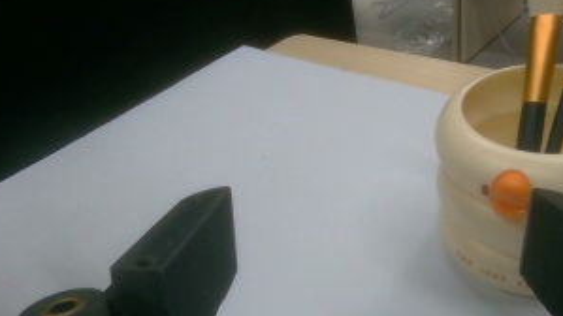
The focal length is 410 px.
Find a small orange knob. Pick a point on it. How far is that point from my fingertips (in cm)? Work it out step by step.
Where the fingertips would meet: pixel (372, 214), depth ≈ 11.2 cm
Small orange knob: pixel (510, 193), depth ≈ 17.3 cm
Forward = object depth - fingertip depth = 17.3 - 11.2 = 6.1 cm
Right of the fingertips ≈ 6.4 cm
Down from the fingertips ≈ -0.5 cm
Distance = √(forward² + right² + down²) = √(6.1² + 6.4² + (-0.5)²) = 8.9 cm
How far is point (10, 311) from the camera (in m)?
0.292
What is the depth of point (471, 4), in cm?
157.7
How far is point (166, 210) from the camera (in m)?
0.346
